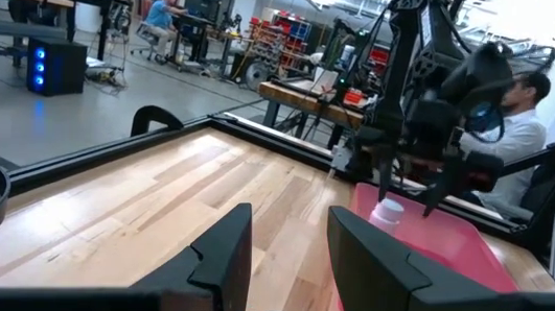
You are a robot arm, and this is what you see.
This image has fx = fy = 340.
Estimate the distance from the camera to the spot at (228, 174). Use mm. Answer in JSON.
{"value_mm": 594}
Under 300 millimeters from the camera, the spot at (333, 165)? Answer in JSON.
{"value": false}
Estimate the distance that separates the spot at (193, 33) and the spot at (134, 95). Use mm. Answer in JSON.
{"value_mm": 1473}
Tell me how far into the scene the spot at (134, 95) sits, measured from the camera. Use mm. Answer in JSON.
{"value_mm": 3960}
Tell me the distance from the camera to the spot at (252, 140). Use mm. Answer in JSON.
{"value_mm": 804}
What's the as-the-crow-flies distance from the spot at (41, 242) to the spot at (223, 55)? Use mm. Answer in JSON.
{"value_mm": 4789}
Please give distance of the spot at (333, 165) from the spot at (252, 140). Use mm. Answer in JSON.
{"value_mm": 200}
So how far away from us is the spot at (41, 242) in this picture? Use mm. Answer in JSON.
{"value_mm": 319}
